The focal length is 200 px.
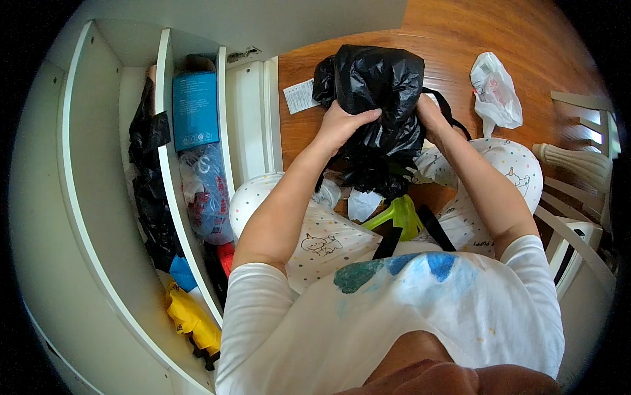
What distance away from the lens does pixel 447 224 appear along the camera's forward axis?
1.151 feet

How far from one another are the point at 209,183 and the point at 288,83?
18.18 inches

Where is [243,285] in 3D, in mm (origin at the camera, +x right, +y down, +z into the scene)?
(-97, 105, 233)

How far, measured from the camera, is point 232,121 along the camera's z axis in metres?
0.655

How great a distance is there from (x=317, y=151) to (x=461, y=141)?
0.742 feet

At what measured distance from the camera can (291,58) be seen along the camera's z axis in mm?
602

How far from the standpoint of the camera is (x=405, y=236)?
1.660 ft

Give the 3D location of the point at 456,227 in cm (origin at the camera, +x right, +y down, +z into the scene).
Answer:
(27.0, 4.6, 32.6)

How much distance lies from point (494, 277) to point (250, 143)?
0.724m

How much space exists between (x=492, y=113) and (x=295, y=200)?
65.7cm

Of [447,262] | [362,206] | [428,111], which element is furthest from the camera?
[362,206]

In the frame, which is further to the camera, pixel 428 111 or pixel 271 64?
pixel 271 64

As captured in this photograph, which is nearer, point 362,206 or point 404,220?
point 404,220

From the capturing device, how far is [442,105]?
0.526 m

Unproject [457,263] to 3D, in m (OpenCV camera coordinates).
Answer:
(0.164, 0.070, 0.190)

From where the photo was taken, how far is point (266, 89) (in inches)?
23.60

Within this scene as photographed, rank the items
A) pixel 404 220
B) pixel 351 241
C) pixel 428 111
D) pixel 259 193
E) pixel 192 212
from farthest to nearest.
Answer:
pixel 404 220 > pixel 192 212 > pixel 351 241 > pixel 259 193 > pixel 428 111

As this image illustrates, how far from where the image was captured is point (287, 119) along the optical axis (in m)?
0.711

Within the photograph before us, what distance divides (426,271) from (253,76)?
28.33 inches

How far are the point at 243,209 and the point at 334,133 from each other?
200 millimetres

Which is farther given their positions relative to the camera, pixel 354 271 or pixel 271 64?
pixel 271 64

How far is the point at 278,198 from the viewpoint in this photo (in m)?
0.290

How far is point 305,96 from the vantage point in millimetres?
643
